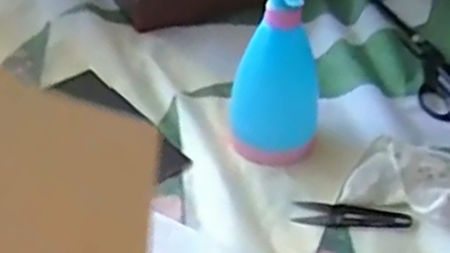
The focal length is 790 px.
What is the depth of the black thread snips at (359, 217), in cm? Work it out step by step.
Edge pixels: (292, 217), (411, 226)
Physical size ≈ 10.4 cm
Size in the image = √((411 - 292)² + (226 - 217)²) = 119 px
Distance = focal length · physical size / size in the image = 790 · 10.4 / 119 = 69.0 cm
